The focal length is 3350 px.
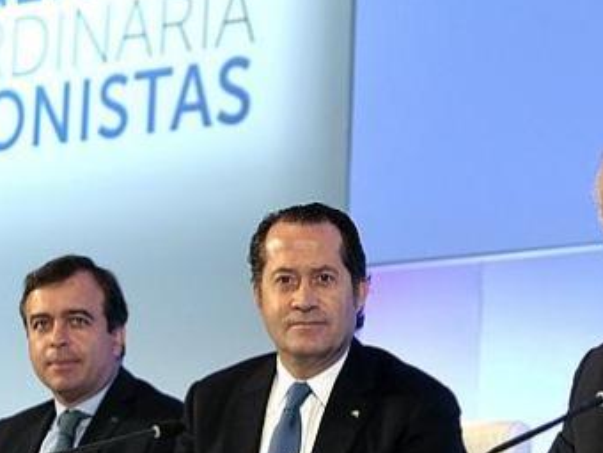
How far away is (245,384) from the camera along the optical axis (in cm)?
656

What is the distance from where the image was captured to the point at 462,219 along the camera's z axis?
26.8 ft

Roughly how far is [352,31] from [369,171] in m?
0.41

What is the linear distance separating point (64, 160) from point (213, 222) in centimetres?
75

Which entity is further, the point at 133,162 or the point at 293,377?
the point at 133,162

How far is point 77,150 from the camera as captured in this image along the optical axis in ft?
31.9

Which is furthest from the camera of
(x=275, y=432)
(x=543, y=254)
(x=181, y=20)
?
(x=181, y=20)

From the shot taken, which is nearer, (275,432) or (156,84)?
(275,432)

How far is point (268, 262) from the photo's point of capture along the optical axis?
645cm

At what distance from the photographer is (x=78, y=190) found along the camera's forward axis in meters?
9.73

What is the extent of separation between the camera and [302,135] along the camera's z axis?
8.85 m

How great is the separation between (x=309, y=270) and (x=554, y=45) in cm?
177

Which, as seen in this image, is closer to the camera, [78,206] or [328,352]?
[328,352]

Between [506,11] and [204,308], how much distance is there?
145cm

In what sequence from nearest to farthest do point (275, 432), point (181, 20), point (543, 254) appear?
point (275, 432), point (543, 254), point (181, 20)

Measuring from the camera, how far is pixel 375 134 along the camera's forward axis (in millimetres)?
8529

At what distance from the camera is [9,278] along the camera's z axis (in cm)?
993

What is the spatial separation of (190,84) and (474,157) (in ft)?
4.39

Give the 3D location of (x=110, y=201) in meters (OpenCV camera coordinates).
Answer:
(-0.55, -0.07, 9.60)

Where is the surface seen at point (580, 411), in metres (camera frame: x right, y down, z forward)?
(0.38, 0.25, 4.60)

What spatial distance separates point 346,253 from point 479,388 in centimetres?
176

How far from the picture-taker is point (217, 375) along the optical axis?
664 cm

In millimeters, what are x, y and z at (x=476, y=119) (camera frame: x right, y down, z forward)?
(427, -260, 8176)
